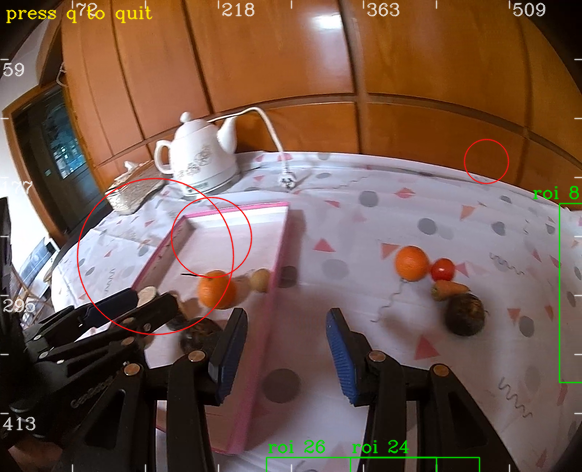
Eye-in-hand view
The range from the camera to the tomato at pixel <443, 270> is 19.3 cm.
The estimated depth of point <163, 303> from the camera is 13.2 cm.
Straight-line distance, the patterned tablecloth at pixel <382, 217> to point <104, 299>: 33.9 cm.
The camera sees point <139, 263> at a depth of 32.4 cm.
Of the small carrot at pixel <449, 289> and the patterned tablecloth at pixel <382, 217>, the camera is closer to the small carrot.
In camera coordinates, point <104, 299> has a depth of 13.3 cm.
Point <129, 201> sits 50.9 cm from the camera.
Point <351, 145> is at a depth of 42.1 cm.
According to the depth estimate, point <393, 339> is 17.2 cm from the camera.
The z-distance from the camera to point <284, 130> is 45.8 cm.
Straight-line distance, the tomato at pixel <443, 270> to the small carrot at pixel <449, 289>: 2.3 cm.
